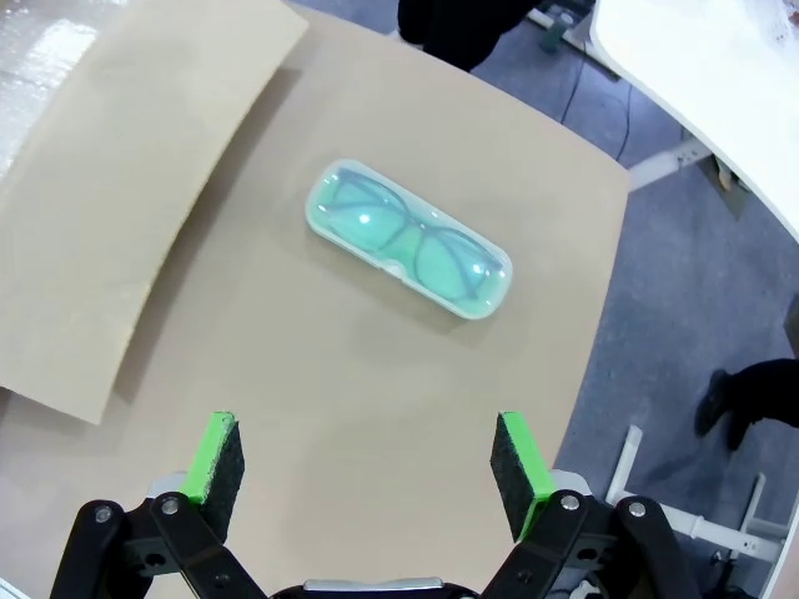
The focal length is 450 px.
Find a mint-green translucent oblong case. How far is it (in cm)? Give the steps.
Location: (356, 206)
Edge pixels: (316, 184), (504, 294)
Size in pixels = √((504 − 316)² + (294 − 184)²) = 218 px
True size ≈ 16.0 cm
Distance from the camera = focal length × true size / size in pixels = 450 × 16.0 / 218 = 33.0 cm
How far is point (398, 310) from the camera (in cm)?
34.1
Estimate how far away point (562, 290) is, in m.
0.376
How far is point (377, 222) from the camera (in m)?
0.320
